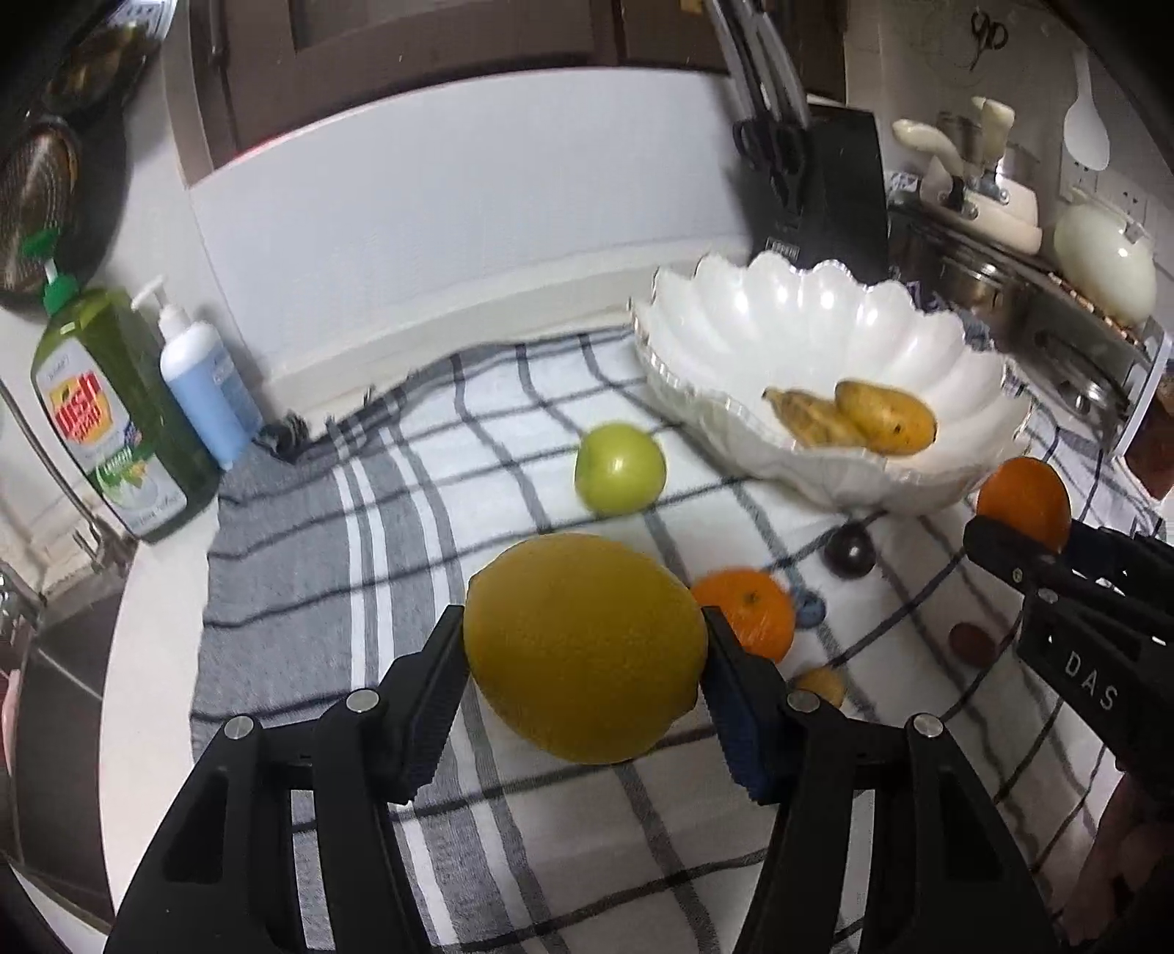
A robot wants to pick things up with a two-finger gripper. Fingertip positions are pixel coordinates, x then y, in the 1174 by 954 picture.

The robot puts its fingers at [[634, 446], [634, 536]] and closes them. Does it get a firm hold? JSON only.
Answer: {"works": true}

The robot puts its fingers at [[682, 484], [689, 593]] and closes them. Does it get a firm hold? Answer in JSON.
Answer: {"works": false, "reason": "misses"}

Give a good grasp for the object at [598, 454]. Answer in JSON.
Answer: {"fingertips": [[547, 489], [695, 482]]}

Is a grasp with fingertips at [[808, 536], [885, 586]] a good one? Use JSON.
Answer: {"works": true}

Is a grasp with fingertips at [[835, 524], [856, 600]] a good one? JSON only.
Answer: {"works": true}

